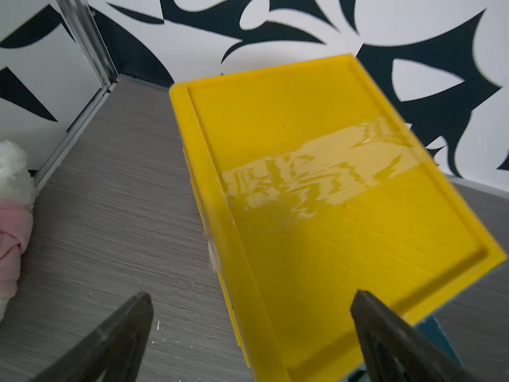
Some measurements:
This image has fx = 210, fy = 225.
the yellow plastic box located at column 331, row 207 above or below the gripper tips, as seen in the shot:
above
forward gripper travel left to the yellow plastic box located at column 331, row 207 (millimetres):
59
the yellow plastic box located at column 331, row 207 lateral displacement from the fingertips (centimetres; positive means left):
-6
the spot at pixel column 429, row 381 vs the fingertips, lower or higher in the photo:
lower
